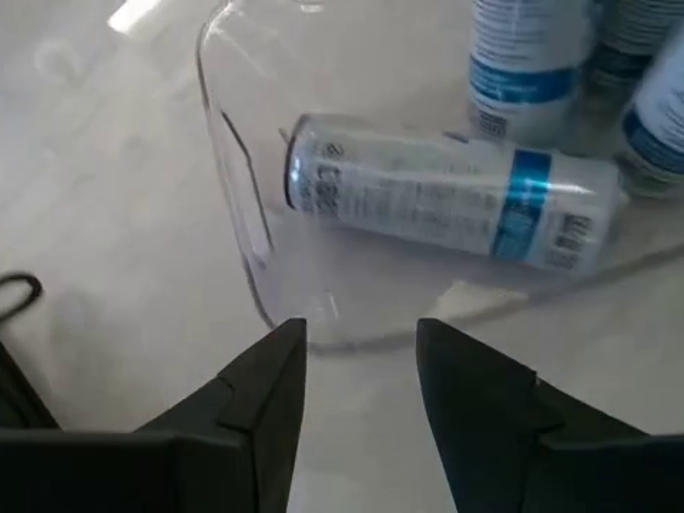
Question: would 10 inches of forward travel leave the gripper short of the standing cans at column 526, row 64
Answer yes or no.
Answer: no

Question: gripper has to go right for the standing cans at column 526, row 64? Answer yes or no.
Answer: yes

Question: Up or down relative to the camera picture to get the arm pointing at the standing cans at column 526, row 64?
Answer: up

